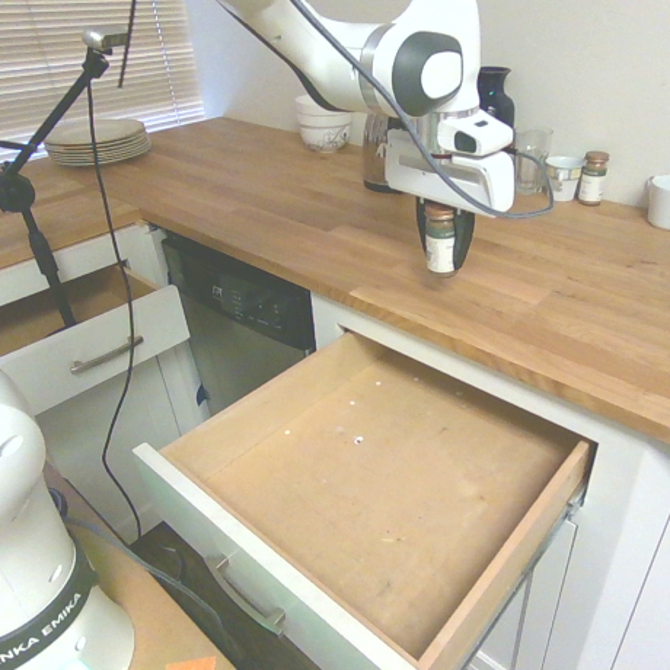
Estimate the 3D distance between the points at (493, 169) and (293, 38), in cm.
26.3
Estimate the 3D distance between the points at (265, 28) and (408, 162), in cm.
26.9
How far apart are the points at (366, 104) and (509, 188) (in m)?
0.202
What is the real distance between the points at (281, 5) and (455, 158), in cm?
25.6
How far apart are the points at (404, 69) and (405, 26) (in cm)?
4.8
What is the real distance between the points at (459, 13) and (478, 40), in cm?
4.4
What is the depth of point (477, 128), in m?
0.673
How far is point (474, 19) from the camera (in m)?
0.637
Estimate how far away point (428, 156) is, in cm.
72.1
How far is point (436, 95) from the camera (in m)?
0.605
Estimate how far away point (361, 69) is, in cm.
59.7
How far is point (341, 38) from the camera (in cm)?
61.7
